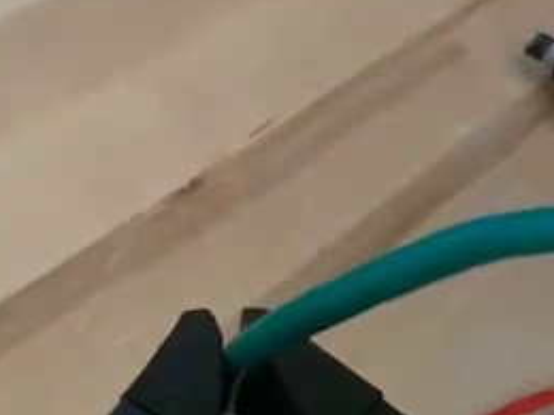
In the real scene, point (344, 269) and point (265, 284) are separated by 2.8 cm, point to point.
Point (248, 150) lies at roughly 24.0 cm from the camera.
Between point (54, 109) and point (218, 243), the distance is 7.1 cm.
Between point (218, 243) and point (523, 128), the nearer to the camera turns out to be point (218, 243).
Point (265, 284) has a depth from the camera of 22.0 cm.
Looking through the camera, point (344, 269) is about 23.2 cm away.
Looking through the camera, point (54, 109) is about 22.3 cm away.
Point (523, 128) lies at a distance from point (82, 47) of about 17.0 cm.
